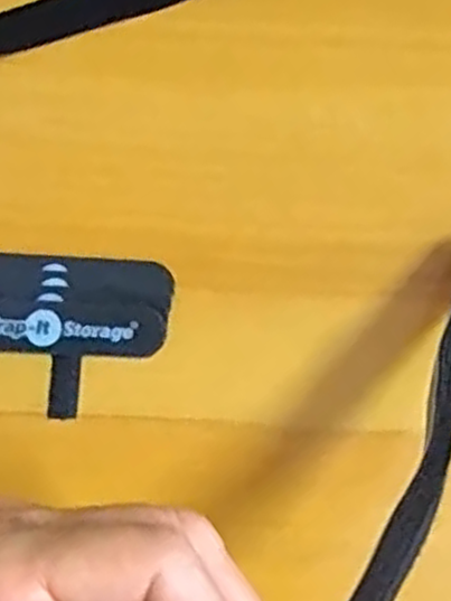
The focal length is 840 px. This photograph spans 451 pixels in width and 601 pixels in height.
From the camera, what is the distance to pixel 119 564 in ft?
0.57

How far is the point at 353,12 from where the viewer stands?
0.34m

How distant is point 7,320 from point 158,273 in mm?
58

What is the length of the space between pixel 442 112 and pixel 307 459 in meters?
0.15

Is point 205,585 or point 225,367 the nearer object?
point 205,585

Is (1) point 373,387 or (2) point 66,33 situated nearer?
(1) point 373,387

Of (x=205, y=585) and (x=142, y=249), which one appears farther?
(x=142, y=249)

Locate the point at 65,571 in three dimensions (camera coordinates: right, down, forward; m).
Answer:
(-0.033, 0.056, 0.174)

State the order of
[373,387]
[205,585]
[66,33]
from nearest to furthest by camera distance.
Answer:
1. [205,585]
2. [373,387]
3. [66,33]

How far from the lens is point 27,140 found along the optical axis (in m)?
0.32

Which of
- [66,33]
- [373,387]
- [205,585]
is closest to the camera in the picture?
[205,585]

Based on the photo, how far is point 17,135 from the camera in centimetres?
32.3

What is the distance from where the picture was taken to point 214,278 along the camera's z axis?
314 mm

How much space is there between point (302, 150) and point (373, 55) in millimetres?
51

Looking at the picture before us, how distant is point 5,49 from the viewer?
33.3 centimetres

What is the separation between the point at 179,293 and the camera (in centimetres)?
31.0

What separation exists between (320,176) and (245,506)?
0.424 feet

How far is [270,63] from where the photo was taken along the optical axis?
1.103ft

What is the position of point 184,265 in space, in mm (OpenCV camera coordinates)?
(-15, -13, 313)

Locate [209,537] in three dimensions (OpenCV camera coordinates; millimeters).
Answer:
(-4, 56, 197)

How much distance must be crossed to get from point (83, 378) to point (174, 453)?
4.2 cm

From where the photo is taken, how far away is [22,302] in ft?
1.00

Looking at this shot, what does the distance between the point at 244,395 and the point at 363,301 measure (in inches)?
2.25
